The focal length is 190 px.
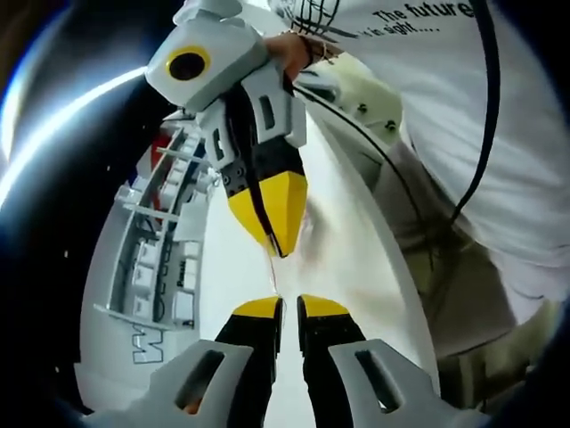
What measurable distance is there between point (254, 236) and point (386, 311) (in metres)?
0.090

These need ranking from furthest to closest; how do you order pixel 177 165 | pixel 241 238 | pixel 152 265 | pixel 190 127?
pixel 190 127
pixel 177 165
pixel 152 265
pixel 241 238

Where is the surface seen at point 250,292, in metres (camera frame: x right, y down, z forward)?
(-0.058, 0.121, 0.266)

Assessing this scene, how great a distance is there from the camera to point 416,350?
0.062m

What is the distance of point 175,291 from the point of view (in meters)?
2.282

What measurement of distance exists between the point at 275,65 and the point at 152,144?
201.64 inches

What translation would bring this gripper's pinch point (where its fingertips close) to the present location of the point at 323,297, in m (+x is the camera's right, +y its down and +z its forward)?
(0.030, 0.014, 0.009)

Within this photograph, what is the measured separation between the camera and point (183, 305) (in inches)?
77.41

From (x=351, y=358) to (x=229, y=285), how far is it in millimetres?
389

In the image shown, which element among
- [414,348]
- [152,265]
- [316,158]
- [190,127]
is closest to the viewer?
[414,348]

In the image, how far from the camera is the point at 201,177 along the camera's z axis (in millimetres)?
3257

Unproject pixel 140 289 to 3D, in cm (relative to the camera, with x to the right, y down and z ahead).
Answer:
(-175.7, 90.1, 158.3)

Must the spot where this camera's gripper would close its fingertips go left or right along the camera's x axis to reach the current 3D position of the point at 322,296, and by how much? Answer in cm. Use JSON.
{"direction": "right", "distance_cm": 2.9}

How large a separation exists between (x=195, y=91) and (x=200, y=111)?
2.5cm

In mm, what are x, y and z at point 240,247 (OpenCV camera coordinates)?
(-98, 69, 368)

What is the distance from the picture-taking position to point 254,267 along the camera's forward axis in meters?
0.276

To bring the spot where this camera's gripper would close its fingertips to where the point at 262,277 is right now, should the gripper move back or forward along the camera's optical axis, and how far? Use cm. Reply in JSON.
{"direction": "forward", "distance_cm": 11.8}

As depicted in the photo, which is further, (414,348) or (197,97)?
(197,97)

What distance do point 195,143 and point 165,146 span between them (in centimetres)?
92.4

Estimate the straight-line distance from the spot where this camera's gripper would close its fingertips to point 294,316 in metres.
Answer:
0.062

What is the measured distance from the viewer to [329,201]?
0.155 metres

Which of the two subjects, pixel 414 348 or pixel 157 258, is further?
pixel 157 258

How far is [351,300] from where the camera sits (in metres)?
0.111

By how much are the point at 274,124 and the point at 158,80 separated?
0.256 ft

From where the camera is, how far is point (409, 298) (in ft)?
0.261

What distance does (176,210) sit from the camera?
9.271 feet
